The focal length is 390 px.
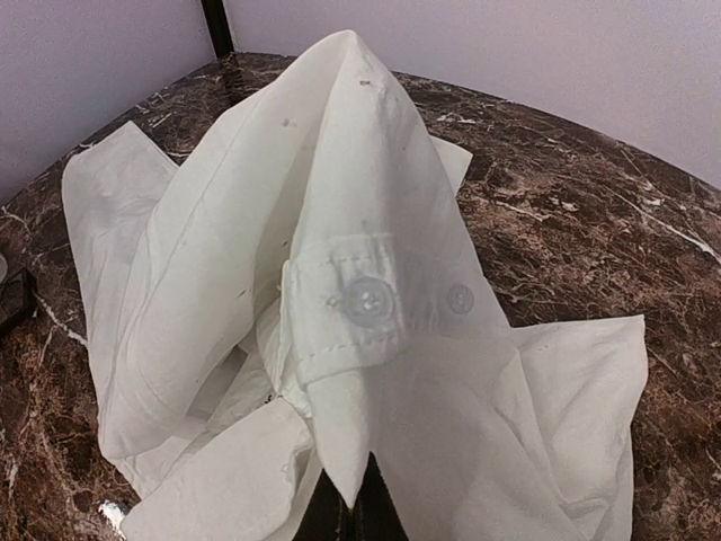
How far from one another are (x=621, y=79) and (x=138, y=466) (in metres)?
0.553

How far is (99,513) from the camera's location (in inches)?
6.67

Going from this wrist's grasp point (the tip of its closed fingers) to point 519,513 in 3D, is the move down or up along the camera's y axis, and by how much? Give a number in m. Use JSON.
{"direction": "down", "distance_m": 0.062}

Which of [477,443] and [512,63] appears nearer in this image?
[477,443]

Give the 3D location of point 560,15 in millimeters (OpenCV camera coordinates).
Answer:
(230, -280, 314)

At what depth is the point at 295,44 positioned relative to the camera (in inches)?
22.60

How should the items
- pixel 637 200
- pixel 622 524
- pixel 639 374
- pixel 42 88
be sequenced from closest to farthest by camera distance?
1. pixel 622 524
2. pixel 639 374
3. pixel 637 200
4. pixel 42 88

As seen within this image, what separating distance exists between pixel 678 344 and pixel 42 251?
592mm

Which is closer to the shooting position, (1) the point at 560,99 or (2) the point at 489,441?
(2) the point at 489,441

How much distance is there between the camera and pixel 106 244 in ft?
0.921

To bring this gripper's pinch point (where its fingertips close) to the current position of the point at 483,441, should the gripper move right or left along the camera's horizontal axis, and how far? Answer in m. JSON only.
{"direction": "right", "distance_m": 0.064}

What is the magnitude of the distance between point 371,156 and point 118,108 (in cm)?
64.6

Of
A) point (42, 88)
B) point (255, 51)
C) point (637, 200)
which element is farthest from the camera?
point (255, 51)

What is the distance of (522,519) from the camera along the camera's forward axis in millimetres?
143

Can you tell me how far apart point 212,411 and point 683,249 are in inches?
15.41

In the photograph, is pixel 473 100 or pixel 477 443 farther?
pixel 473 100

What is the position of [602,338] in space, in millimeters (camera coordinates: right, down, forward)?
(152, 40, 196)

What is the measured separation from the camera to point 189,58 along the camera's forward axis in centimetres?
61.3

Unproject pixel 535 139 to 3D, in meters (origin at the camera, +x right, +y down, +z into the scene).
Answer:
(0.199, -0.142, 0.365)

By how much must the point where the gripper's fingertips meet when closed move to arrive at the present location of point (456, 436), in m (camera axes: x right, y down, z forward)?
(0.049, 0.025, 0.071)

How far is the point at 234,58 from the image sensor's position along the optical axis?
2.050 ft

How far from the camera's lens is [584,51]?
324 millimetres

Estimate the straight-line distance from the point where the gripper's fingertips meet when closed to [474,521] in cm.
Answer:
9.8

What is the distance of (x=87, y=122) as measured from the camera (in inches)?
19.79

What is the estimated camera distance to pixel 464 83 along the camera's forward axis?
0.450 m

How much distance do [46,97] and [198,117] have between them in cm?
27.6

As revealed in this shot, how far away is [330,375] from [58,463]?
0.807ft
